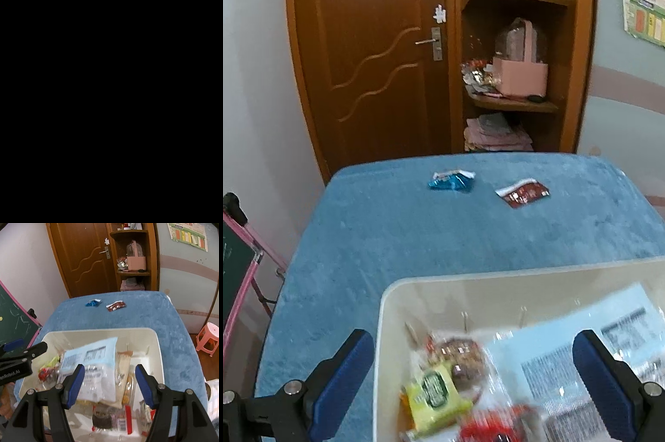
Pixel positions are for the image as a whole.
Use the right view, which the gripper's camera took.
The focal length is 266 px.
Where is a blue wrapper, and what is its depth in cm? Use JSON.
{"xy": [451, 181], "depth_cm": 45.1}
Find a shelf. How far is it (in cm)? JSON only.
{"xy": [511, 102], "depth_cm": 79.1}
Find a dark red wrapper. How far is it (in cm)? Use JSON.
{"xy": [525, 193], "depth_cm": 43.2}
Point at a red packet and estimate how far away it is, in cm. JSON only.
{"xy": [493, 438], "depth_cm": 12.3}
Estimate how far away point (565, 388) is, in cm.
15.6
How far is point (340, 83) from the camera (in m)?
1.059
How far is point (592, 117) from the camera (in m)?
0.746
